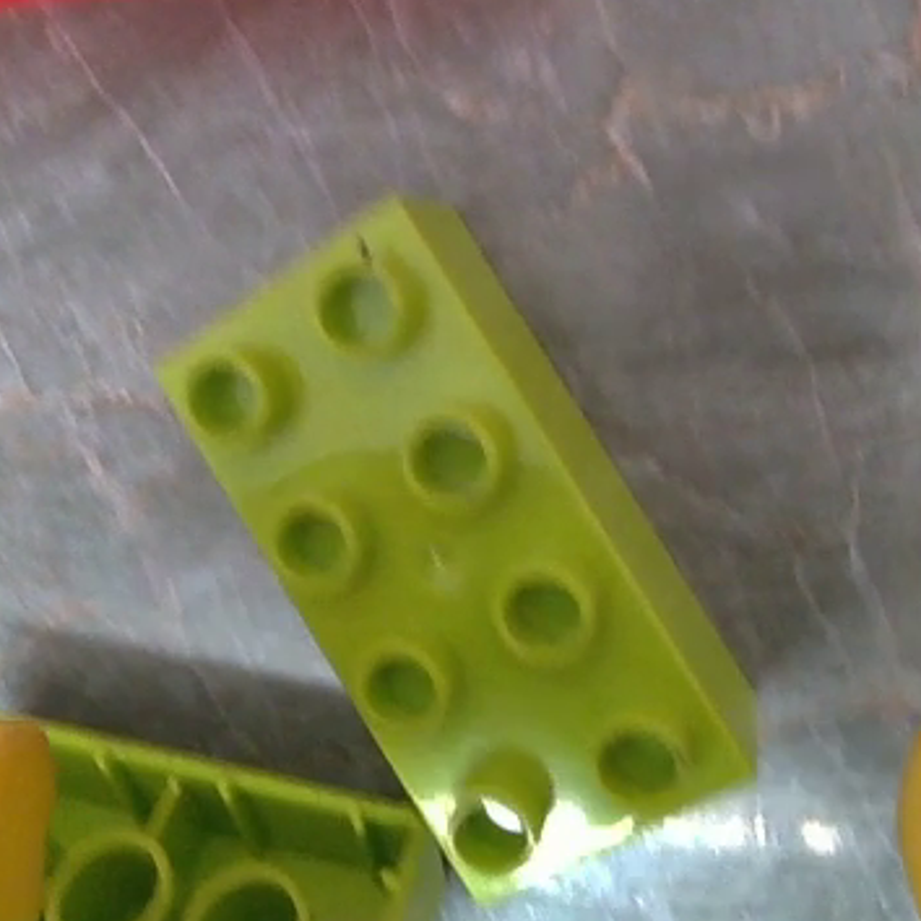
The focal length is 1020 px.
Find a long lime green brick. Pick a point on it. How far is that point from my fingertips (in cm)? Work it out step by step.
Where the fingertips would meet: at (480, 772), depth ≈ 9.3 cm
Long lime green brick: at (513, 633), depth ≈ 9.4 cm
Forward = object depth - fingertip depth = 9.4 - 9.3 = 0.1 cm
Right of the fingertips ≈ 0.3 cm
Down from the fingertips ≈ -1.3 cm
Distance = sqrt(forward^2 + right^2 + down^2) = sqrt(0.1^2 + 0.3^2 + (-1.3)^2) = 1.3 cm
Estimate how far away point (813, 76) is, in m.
0.101
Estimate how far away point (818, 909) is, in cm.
11.1
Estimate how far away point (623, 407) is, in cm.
11.0
